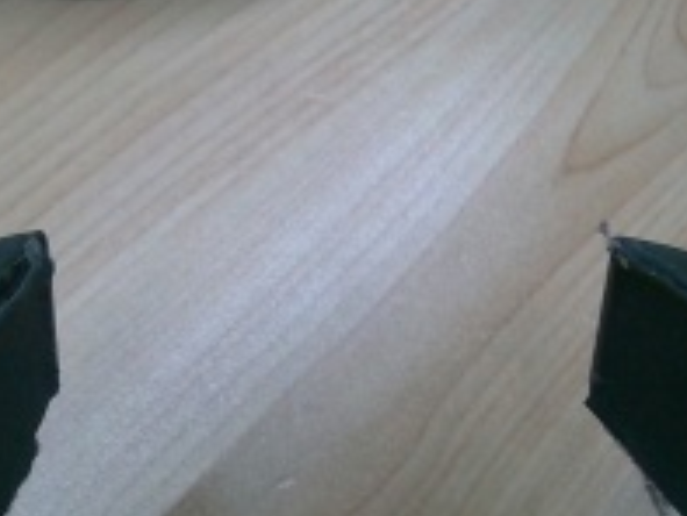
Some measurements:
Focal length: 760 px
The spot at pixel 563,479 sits 127 mm from the camera.
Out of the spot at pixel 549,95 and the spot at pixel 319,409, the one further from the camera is the spot at pixel 549,95.
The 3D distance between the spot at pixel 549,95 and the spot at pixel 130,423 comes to 112 mm.
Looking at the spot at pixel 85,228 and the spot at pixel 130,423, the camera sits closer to the spot at pixel 130,423.
